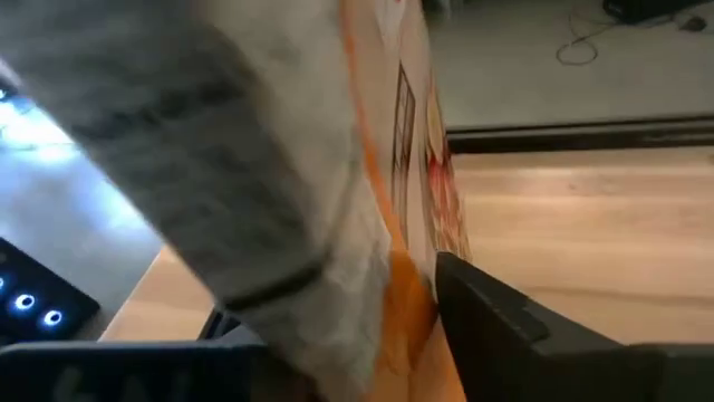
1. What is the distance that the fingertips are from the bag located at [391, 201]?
3.8 cm
